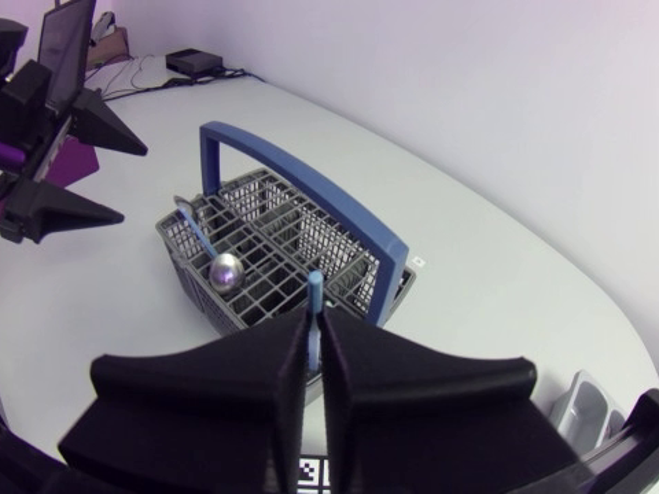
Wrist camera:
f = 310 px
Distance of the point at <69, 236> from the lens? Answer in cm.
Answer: Approx. 38.3cm.
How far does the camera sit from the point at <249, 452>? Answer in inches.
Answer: Approx. 1.4in.
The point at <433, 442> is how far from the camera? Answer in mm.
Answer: Approx. 38mm.
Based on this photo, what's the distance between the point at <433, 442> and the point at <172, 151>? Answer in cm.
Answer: Approx. 65.9cm.
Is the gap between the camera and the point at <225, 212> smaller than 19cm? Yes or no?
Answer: No.
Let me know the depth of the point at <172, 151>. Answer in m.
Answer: Approx. 0.560m.
